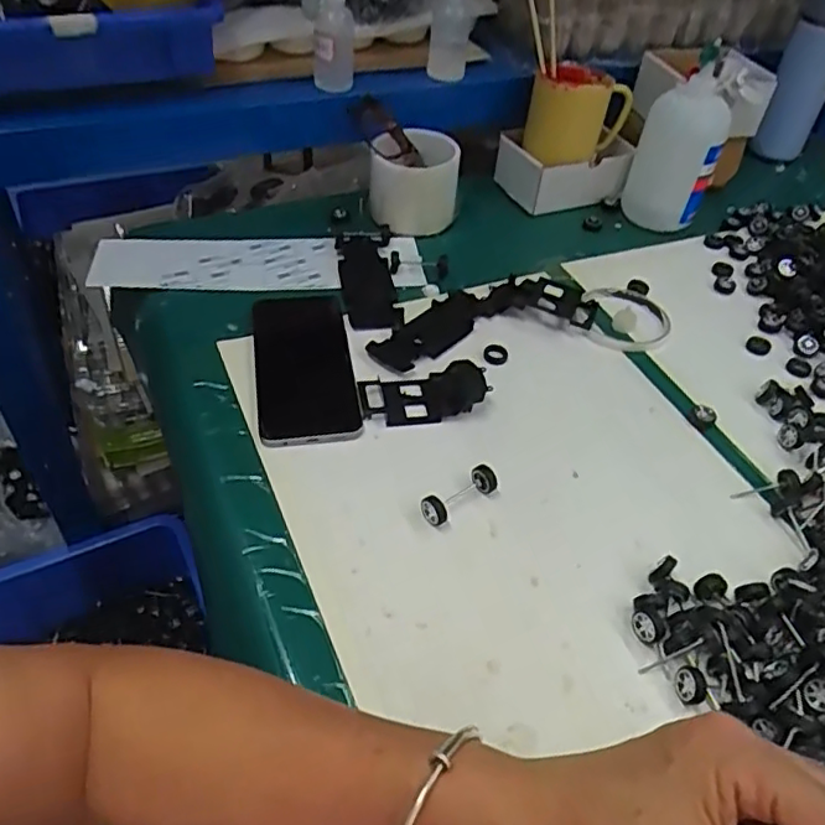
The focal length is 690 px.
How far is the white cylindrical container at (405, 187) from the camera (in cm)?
68.0
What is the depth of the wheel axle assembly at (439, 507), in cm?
46.3
